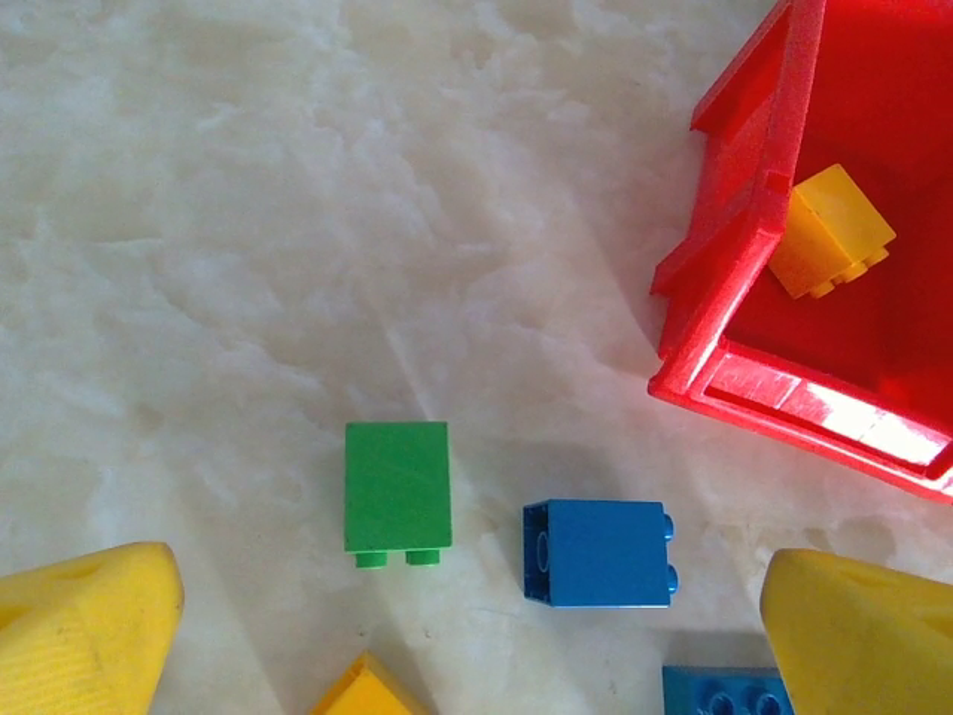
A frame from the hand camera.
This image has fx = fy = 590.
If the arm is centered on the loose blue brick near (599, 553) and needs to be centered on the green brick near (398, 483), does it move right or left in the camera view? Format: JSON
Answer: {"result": "left"}
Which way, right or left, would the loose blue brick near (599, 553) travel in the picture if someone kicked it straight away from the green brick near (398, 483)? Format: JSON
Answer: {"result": "right"}
